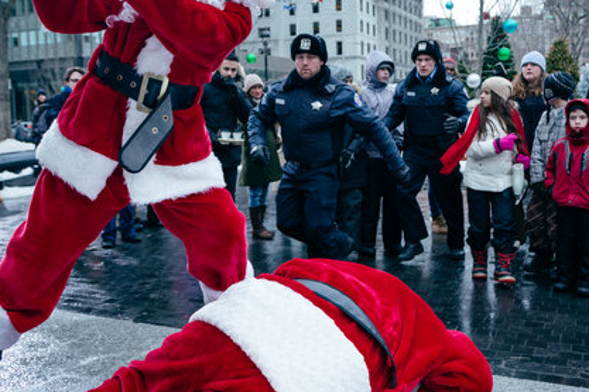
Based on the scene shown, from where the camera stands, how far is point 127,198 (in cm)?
259

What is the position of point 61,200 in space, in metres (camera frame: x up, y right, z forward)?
(-0.02, -0.92, 2.46)

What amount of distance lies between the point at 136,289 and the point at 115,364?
195cm

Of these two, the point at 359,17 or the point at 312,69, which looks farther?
the point at 359,17

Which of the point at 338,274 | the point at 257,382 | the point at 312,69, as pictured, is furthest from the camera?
the point at 312,69

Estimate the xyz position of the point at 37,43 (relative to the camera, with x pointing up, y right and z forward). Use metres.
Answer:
(14.05, -23.51, 56.48)

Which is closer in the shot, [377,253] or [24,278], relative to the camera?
[24,278]

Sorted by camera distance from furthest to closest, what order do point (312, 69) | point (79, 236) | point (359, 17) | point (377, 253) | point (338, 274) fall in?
point (359, 17) > point (377, 253) > point (312, 69) > point (79, 236) > point (338, 274)

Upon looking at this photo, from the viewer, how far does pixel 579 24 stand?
108ft

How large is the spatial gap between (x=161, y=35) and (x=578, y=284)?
3735 millimetres

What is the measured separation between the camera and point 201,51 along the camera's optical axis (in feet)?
7.24

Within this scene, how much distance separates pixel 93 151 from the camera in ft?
7.98

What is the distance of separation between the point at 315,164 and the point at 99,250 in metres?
2.85

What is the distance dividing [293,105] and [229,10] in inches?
104

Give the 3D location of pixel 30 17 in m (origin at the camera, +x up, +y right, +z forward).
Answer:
(16.51, -24.36, 56.84)

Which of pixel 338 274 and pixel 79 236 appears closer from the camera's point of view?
pixel 338 274

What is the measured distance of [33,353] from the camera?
10.6 feet

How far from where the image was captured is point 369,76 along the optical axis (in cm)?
664

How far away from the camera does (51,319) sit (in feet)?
12.4

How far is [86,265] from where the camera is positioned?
579 centimetres

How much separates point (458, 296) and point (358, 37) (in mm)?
70482

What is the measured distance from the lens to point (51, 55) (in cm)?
5548

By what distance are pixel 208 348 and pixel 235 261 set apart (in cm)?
88
